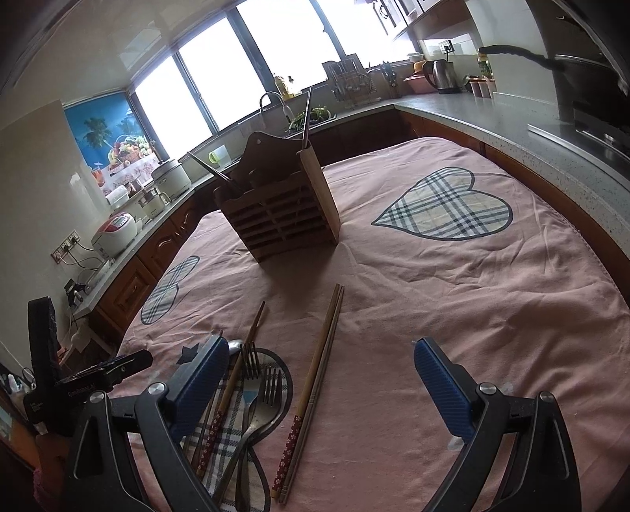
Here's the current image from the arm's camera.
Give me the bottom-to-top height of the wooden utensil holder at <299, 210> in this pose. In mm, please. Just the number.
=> 120
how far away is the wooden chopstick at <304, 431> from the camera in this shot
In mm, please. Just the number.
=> 160
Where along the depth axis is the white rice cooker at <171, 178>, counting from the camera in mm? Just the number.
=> 1480
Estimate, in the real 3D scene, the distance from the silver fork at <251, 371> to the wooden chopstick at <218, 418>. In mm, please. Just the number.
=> 62
